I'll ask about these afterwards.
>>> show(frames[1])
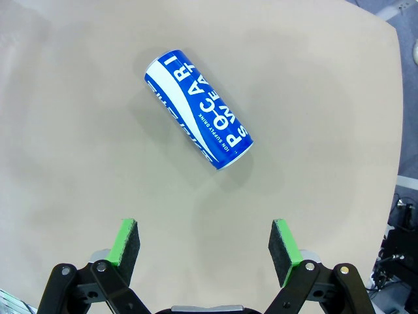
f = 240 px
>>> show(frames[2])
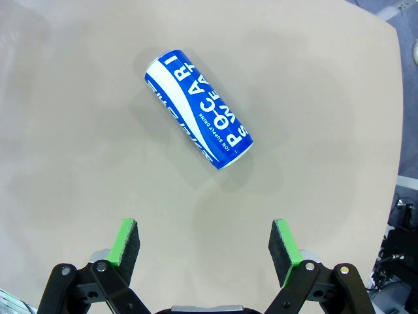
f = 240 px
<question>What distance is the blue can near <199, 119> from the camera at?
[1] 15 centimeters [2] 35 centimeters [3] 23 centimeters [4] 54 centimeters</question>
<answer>3</answer>
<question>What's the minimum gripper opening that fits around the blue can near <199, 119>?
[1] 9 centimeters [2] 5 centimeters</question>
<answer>2</answer>
